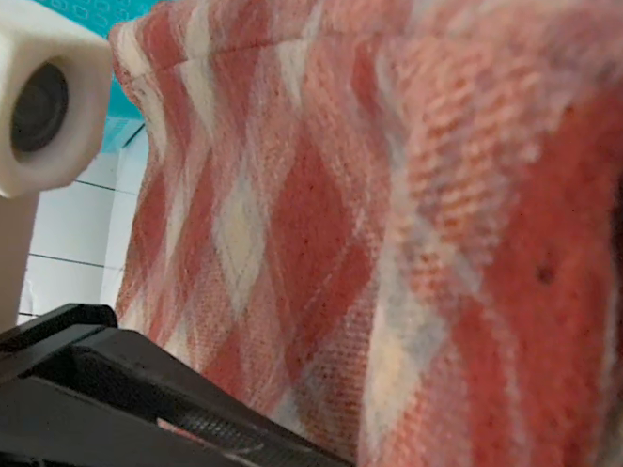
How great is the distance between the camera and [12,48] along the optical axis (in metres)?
0.130

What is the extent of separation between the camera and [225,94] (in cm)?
23.2

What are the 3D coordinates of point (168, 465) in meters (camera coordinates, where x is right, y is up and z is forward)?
(-0.031, -0.049, 0.141)

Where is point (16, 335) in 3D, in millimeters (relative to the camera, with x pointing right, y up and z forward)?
(-73, -26, 174)

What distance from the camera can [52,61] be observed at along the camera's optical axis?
141mm

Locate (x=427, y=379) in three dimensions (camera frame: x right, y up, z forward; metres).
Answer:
(0.016, -0.018, 0.082)

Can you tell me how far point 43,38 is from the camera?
0.442ft

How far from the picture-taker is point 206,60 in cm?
24.5

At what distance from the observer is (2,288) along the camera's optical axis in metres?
0.168

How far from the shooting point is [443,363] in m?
0.079

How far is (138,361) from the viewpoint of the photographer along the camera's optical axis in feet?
0.563

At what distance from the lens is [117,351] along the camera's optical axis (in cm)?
17.3
